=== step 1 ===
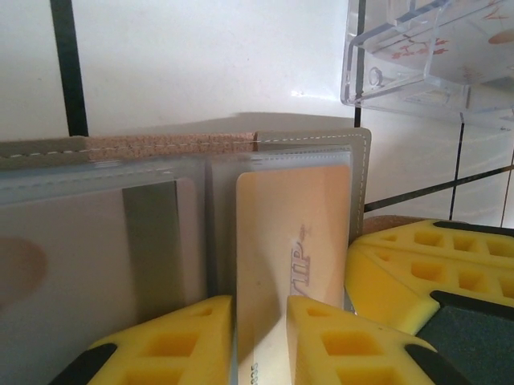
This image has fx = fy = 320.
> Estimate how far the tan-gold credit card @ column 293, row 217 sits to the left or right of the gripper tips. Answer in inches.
It's 0.4 inches right.
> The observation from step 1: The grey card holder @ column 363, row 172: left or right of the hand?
The grey card holder @ column 363, row 172? right.
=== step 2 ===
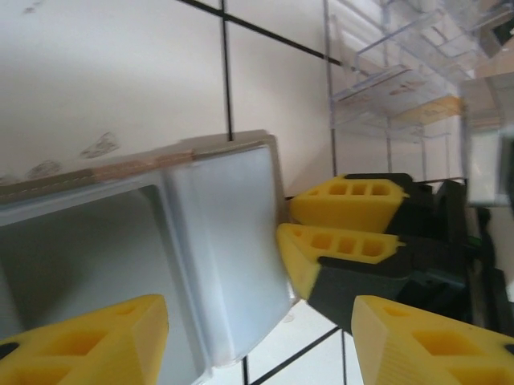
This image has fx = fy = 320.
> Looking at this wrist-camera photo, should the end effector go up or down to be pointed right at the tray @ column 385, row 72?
Nudge it up.
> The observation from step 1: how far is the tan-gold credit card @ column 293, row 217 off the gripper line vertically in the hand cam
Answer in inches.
Around 0.9 inches up, I think.
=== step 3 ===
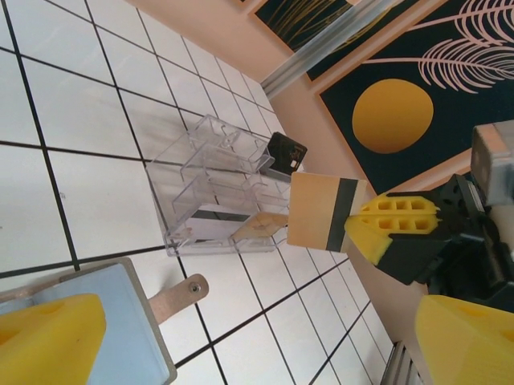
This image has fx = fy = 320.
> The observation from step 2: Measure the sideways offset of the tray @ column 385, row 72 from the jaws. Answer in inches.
Around 3.2 inches right.
